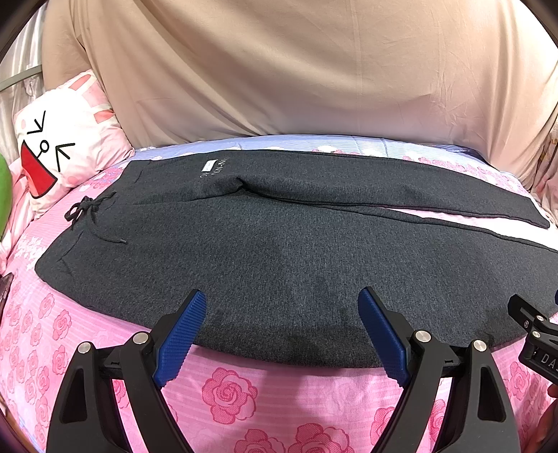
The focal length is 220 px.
Say how far the pink rose-print bedsheet @ [227, 390] is from the point at [268, 228]. Say it as you would aloud. fifteen centimetres
Say how far the point at [182, 340] is from the point at [347, 50]. Say it as you would aloud. forty-five centimetres
Say how far the point at [294, 334] is from the point at [273, 79]. Say it as you would aloud. forty-two centimetres
